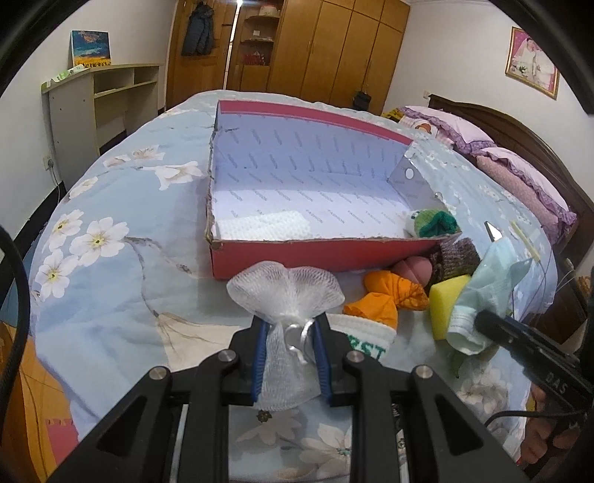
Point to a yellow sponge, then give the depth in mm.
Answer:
(446,301), 170 mm

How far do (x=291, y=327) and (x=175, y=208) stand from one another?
0.556ft

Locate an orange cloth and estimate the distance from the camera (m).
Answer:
(382, 297), 0.165 m

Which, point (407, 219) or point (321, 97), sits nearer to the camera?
point (407, 219)

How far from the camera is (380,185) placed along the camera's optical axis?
0.323 m

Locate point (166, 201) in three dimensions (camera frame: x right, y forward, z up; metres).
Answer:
(-0.124, 0.206, 0.054)

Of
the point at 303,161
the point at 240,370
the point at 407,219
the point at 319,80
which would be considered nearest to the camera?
the point at 240,370

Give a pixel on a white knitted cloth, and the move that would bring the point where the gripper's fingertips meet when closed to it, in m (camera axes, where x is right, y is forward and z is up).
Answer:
[264, 225], offset (-0.020, 0.062, 0.059)

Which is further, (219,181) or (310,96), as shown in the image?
(310,96)

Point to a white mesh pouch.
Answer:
(286,286)

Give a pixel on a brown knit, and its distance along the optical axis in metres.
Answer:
(456, 260), 0.187 metres

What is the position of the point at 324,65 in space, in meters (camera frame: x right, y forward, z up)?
(0.458, 2.083, 2.340)

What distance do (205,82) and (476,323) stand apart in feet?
11.509

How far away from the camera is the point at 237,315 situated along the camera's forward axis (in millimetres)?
158

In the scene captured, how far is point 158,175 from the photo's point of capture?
0.755ft

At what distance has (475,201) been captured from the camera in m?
0.500

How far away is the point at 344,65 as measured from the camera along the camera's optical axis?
6.844 ft

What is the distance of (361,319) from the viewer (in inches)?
5.31

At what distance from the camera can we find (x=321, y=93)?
236.6cm

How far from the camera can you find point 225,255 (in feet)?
0.488

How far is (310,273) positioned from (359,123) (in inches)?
9.35

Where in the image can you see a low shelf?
(103, 96)

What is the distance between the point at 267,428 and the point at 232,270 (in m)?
0.114
